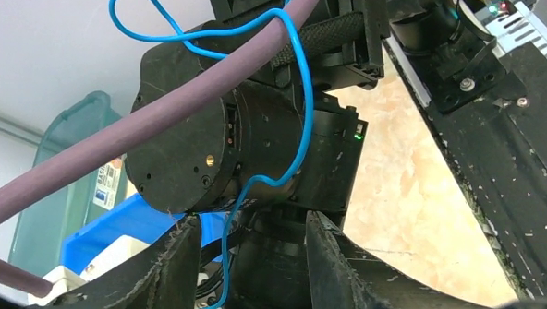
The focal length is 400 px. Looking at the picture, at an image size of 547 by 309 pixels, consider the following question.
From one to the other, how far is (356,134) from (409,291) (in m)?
0.13

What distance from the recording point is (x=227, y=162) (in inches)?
5.31

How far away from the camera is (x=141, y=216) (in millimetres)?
523

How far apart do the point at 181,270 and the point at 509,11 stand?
457 millimetres

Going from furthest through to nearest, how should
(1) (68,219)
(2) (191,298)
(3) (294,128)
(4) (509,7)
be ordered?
1. (1) (68,219)
2. (4) (509,7)
3. (3) (294,128)
4. (2) (191,298)

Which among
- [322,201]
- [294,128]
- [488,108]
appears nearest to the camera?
[294,128]

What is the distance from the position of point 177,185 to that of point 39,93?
78.3 centimetres

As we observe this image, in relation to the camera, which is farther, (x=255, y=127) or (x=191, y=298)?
(x=255, y=127)

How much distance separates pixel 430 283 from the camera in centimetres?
36.8

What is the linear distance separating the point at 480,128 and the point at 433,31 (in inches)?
4.24

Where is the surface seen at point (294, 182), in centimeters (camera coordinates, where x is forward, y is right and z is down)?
(17.6, 0.9, 1.2)

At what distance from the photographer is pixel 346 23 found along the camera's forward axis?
183 millimetres

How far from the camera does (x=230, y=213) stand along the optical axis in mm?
160

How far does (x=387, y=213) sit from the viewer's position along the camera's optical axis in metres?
0.42

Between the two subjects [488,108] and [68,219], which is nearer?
[488,108]

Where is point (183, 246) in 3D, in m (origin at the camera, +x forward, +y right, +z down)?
(0.107, -0.025, 0.025)

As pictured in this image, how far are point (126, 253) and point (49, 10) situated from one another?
612 millimetres

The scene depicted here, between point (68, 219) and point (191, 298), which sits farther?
point (68, 219)

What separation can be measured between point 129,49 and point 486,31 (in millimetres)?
591

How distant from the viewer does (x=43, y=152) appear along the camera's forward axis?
830mm

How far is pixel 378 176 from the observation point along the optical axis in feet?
1.44

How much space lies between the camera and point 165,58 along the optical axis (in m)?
0.14

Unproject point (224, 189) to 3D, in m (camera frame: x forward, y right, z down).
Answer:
(0.141, -0.018, 0.013)
